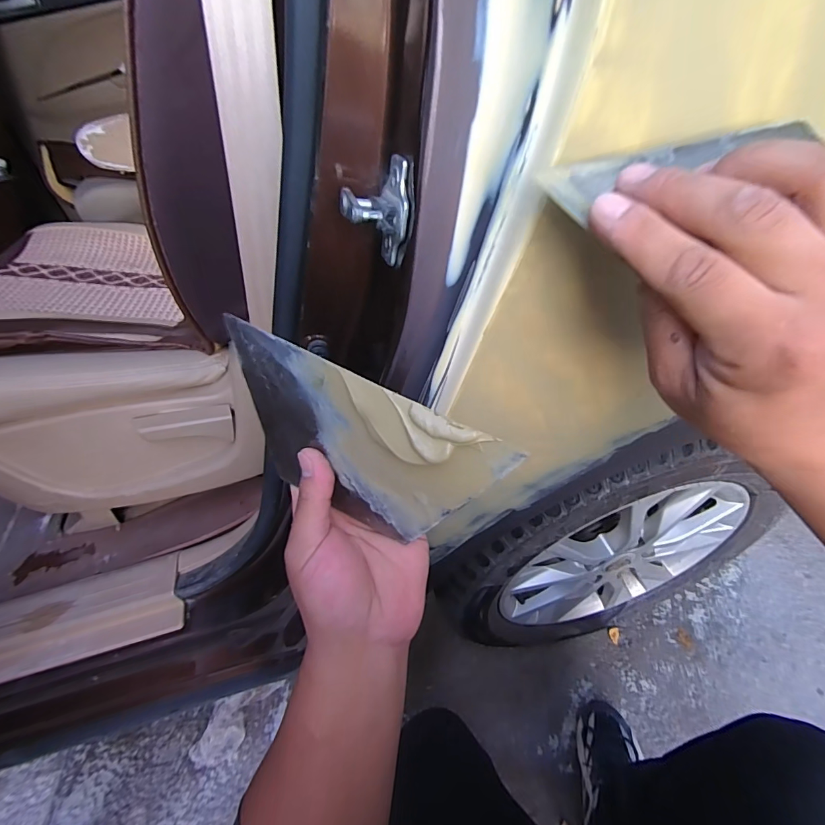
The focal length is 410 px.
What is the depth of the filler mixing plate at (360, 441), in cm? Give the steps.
Opposite edges: (224, 320), (524, 459)
Actual size ~ 19.6 cm
Size in pixels = sqrt((524 - 224)**2 + (459 - 320)**2) = 331 px
Depth = focal length * actual size / size in pixels = 410 * 19.6 / 331 = 24.3 cm
